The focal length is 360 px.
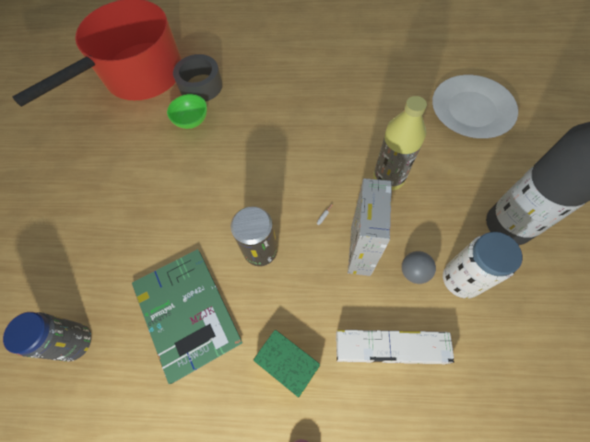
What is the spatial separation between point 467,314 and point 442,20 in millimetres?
747

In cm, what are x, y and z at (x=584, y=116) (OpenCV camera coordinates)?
(62.5, -22.6, 77.8)

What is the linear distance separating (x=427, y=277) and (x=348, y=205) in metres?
0.202

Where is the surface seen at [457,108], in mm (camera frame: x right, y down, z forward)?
(360, -250, 796)

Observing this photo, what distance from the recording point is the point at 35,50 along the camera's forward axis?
936 mm

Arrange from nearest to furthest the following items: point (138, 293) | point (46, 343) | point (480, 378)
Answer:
point (46, 343) → point (480, 378) → point (138, 293)

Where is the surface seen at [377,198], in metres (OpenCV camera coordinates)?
(0.118, -0.032, 0.515)

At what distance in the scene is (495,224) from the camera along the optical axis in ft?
2.138

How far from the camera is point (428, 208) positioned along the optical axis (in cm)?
69.9

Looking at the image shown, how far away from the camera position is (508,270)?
19.68 inches

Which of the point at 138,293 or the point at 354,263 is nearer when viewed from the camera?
the point at 354,263

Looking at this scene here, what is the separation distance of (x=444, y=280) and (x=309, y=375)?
28.5cm

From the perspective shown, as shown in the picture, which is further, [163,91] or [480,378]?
[163,91]

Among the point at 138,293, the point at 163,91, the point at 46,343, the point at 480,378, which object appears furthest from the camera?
the point at 163,91

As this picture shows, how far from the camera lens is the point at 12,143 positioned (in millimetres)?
808

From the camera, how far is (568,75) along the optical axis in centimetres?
82.9

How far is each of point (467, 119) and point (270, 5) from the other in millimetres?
605

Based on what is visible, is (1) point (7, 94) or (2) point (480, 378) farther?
(1) point (7, 94)

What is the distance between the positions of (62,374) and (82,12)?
0.943 meters

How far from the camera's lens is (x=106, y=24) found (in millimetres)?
849

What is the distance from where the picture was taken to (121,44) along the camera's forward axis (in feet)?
2.964

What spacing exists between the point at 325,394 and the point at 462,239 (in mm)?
369

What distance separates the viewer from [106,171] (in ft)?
2.510
